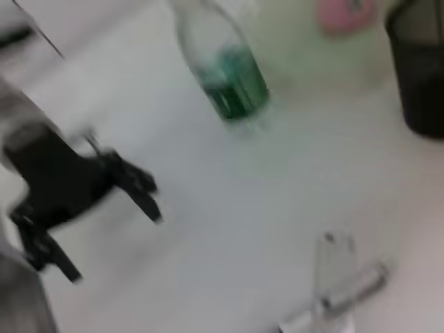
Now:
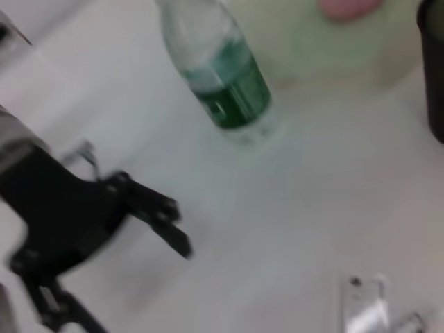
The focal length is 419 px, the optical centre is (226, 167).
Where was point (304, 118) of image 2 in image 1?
[299, 115]
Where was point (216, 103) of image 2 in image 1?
[222, 96]
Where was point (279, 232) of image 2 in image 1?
[271, 207]
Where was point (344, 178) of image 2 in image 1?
[329, 163]
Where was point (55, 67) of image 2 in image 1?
[84, 75]
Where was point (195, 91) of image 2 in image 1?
[205, 87]
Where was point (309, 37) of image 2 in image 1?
[307, 48]
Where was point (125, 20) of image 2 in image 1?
[148, 35]
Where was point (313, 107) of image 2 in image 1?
[307, 106]
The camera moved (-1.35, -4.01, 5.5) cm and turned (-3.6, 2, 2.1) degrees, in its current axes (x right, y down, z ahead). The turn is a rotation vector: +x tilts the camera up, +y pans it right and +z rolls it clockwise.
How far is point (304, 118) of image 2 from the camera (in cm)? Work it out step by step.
Same point in image 1: (299, 115)
Lens distortion: small
Corrected for the turn = (299, 115) rotated by (3.6, -2, -2.1) degrees = (282, 86)
Parallax in y = 86 - 118 = -32 px
Pixels from centre = 86 - 167 = -81 px
Depth = (focal length * move down - pixels from centre * move ahead) / parallax = (419 * (-4.01) - (-81) * 5.5) / (-32) = (-1680.19 - (-445.5)) / (-32) = -1234.69 / (-32) = 38.6 cm
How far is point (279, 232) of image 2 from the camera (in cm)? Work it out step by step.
Same point in image 1: (271, 207)
Lens distortion: small
Corrected for the turn = (271, 207) rotated by (3.6, -2, -2.1) degrees = (257, 179)
Parallax in y = 179 - 232 = -53 px
Pixels from centre = 179 - 167 = 12 px
Depth = (focal length * move down - pixels from centre * move ahead) / parallax = (419 * (-4.01) - 12 * 5.5) / (-53) = (-1680.19 - 66) / (-53) = -1746.19 / (-53) = 32.9 cm
